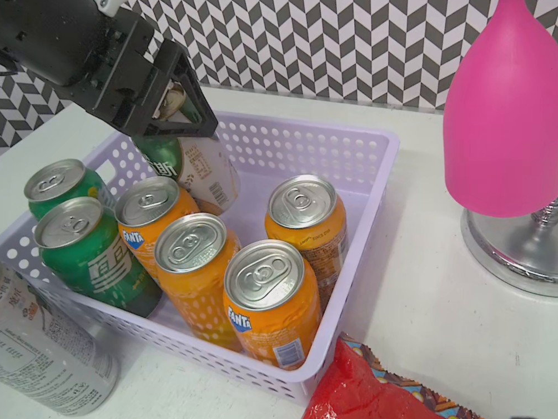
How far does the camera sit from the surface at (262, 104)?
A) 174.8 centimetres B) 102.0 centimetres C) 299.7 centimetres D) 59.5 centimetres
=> D
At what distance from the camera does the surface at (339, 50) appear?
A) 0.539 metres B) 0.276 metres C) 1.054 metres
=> A
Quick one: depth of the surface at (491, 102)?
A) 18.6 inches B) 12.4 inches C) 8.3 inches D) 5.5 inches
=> C
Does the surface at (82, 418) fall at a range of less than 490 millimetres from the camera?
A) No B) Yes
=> B
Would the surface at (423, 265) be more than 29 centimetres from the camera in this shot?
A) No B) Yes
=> B
